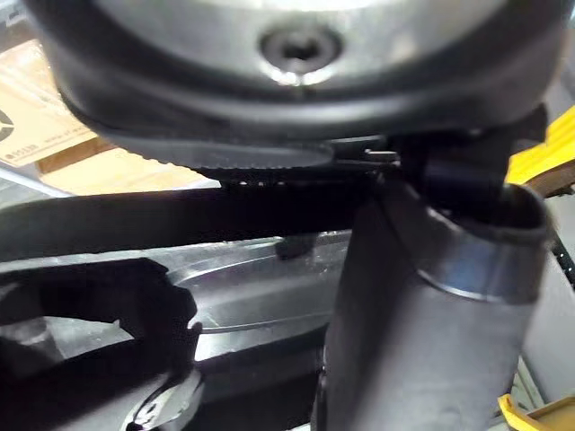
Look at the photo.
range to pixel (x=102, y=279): 8 centimeters.
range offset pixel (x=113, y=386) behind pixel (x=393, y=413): 3 centimeters.
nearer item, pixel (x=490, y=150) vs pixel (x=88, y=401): Pixel (x=490, y=150).
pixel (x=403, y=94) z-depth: 4 centimeters.
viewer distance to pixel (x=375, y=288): 5 centimeters.
